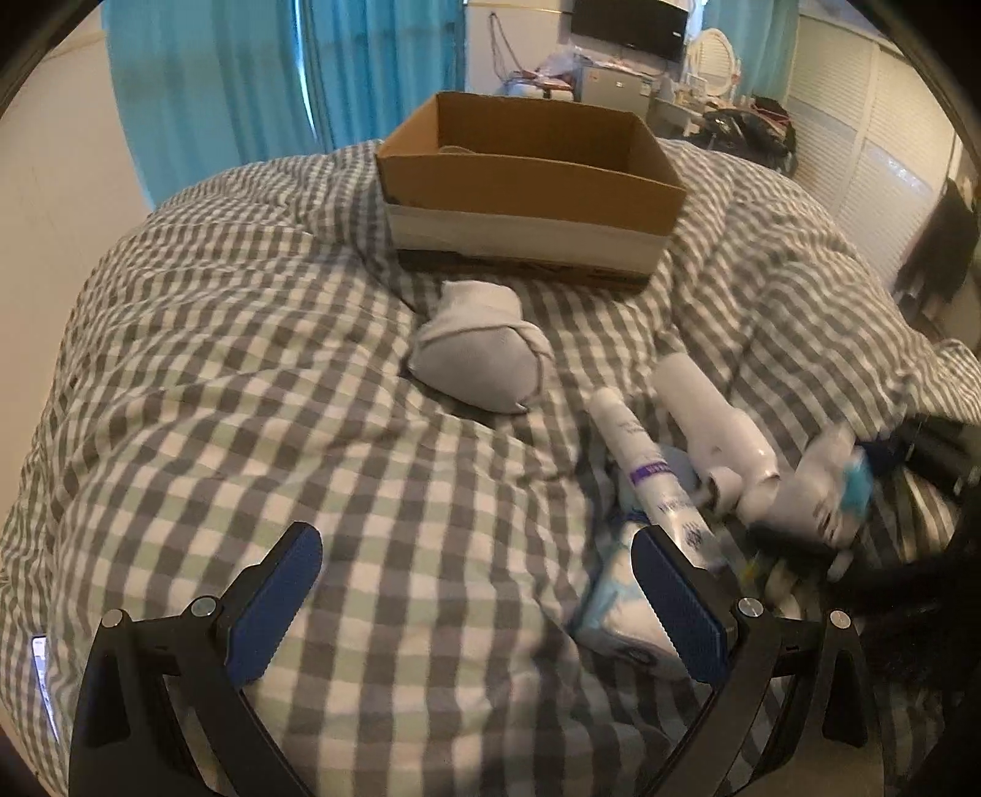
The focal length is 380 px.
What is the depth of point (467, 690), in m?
0.091
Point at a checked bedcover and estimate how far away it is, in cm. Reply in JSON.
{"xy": [244, 367], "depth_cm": 16.0}
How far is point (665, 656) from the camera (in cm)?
10.6
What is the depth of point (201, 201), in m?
0.310
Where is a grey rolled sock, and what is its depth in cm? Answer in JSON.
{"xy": [479, 355], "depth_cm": 19.7}
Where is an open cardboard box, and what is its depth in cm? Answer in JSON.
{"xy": [526, 183], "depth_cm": 21.2}
